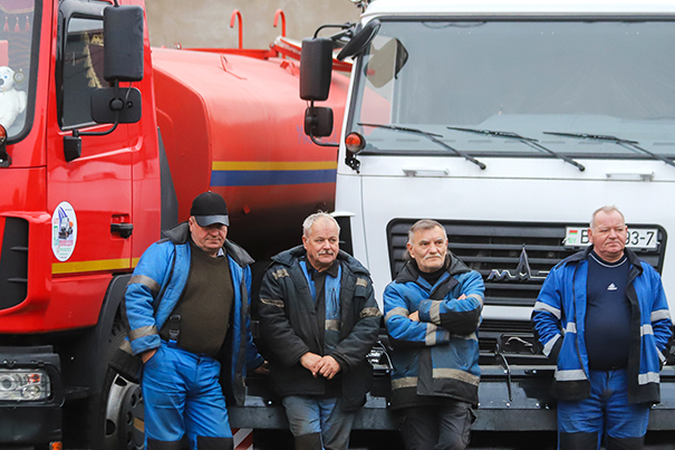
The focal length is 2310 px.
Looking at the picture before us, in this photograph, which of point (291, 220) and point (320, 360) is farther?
point (291, 220)

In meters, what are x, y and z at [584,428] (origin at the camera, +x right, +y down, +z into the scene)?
(1.28, 1.05, 11.98)

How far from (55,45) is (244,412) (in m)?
2.14

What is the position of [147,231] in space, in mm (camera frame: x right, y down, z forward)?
(-1108, 39, 13540)

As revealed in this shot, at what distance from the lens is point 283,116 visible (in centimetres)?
1629

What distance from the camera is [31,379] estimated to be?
1156cm

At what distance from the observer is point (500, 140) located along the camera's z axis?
13.5m

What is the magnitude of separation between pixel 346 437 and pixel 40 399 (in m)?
1.63

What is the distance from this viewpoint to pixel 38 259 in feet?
37.7

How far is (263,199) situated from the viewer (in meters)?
15.6

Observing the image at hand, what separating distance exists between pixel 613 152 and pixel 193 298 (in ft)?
9.23

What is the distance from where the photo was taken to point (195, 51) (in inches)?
672

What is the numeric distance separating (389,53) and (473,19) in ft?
1.79

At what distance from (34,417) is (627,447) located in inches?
120

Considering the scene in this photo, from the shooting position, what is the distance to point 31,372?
11552 millimetres

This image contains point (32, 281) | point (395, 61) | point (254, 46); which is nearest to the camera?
point (32, 281)

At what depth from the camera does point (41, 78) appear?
1177 cm

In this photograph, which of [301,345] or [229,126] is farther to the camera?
[229,126]

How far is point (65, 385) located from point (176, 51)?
14.2 ft

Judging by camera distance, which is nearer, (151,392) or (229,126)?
(151,392)

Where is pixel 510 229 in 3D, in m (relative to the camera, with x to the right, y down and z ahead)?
(0.99, 0.03, 13.30)

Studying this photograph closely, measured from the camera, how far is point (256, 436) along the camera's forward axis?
1255 centimetres

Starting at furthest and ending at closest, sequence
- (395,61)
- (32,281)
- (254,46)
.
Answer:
(254,46) → (395,61) → (32,281)
